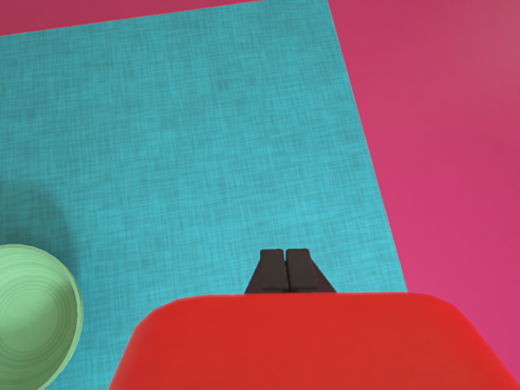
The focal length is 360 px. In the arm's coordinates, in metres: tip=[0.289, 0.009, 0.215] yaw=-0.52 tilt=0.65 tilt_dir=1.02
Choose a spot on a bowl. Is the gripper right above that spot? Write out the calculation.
Bowl: at (36, 317)
Where the gripper would land, going straight down: (265, 279)
Offset right in the image ≈ -0.223 m
Offset up in the image ≈ -0.032 m
Image right, in the arm's axes = (cos(yaw), sin(yaw)) = (cos(-0.52), sin(-0.52)) = (0.868, -0.497)
Image up, in the arm's axes = (-sin(yaw), cos(yaw)) = (0.497, 0.868)
Move = offset right · image right + offset up · image up = -0.223 · (0.868, -0.497) + (-0.032) · (0.497, 0.868) = (-0.209, 0.083) m
Goal = tip + move = (0.289, 0.009) + (-0.209, 0.083) = (0.080, 0.092) m
Distance to move = √((-0.209)² + 0.083²) = 0.225 m
Lined up (within 0.02 m)? 0.225 ≥ 0.02, so no
